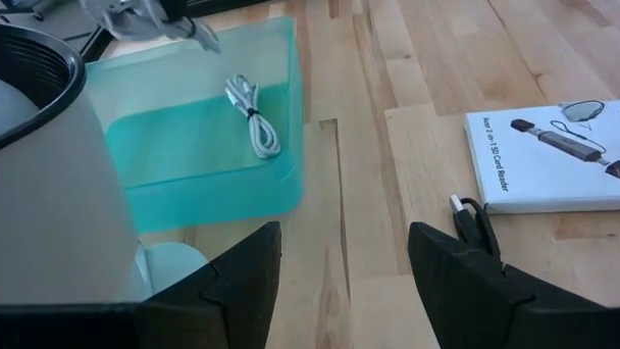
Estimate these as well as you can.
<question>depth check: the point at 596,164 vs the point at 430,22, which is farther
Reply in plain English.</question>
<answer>The point at 430,22 is deeper.</answer>
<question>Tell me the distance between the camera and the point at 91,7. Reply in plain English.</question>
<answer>About 21.2 centimetres from the camera.</answer>
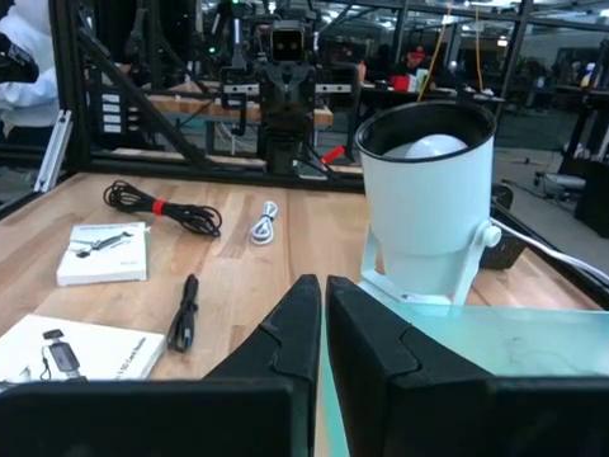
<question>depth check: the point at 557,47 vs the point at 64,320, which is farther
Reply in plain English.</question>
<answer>The point at 557,47 is deeper.</answer>
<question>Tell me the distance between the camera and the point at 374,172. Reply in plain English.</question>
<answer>About 32.3 centimetres from the camera.</answer>
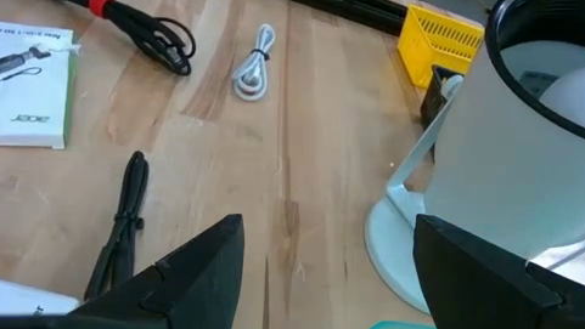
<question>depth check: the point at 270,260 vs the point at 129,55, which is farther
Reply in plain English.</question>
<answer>The point at 129,55 is deeper.</answer>
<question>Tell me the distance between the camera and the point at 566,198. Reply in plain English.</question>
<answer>About 15.9 centimetres from the camera.</answer>
